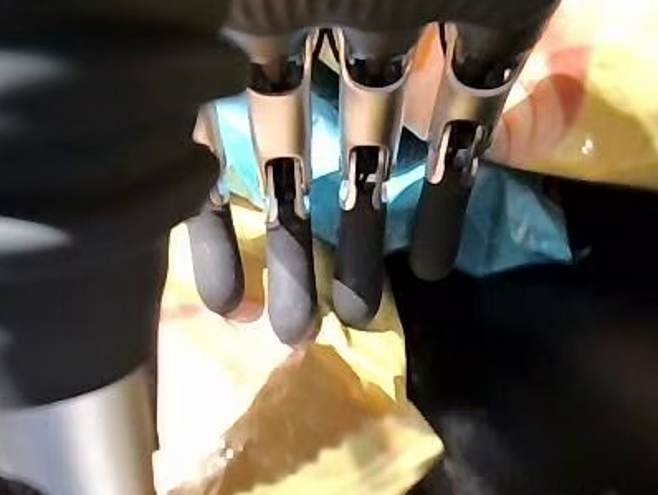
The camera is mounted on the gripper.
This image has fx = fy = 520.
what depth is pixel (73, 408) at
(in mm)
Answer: Roughly 63 mm.
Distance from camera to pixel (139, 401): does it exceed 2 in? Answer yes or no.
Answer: Yes.
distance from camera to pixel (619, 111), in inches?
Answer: Roughly 6.2 in.
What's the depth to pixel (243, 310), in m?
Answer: Roughly 0.156 m.
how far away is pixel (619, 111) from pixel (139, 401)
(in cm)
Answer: Roughly 14.8 cm.
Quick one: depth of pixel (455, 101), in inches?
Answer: Roughly 4.9 in.
